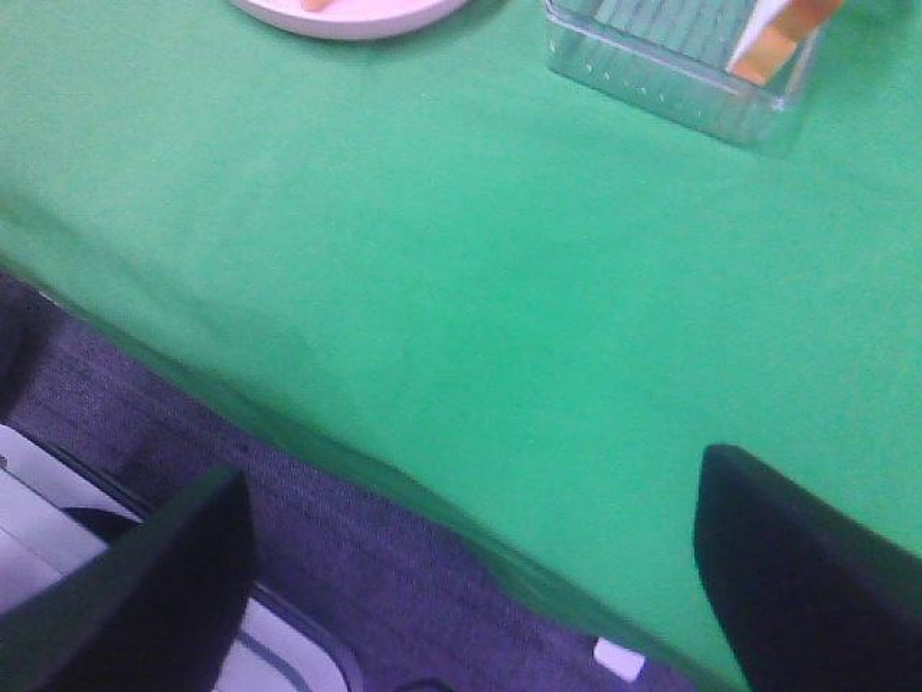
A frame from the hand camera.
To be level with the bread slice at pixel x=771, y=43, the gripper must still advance twenty-nine centimetres.
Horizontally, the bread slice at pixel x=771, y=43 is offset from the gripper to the right.
